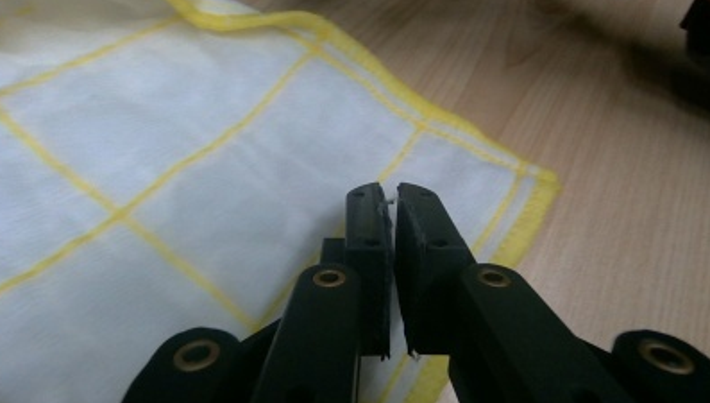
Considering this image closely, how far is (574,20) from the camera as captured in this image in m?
0.18

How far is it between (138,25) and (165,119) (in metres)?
0.04

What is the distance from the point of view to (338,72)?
146 mm

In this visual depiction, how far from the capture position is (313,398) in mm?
46

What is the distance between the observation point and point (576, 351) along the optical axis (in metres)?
0.05

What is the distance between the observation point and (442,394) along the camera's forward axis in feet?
0.30

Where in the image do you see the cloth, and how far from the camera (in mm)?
(152, 124), 123 mm

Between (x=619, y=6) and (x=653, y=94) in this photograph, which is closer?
(x=653, y=94)

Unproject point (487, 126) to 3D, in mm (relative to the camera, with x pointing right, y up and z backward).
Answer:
(50, 28, -147)

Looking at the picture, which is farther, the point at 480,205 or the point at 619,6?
the point at 619,6

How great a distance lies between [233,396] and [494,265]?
4.9 cm

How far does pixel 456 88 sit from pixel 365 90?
0.04m

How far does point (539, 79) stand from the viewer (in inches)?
6.43

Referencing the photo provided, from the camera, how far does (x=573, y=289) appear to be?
0.12m

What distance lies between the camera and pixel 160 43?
0.14m

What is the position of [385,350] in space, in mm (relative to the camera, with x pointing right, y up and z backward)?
(6, -30, -79)

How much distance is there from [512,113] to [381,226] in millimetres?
96

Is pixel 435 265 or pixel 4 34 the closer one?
pixel 435 265
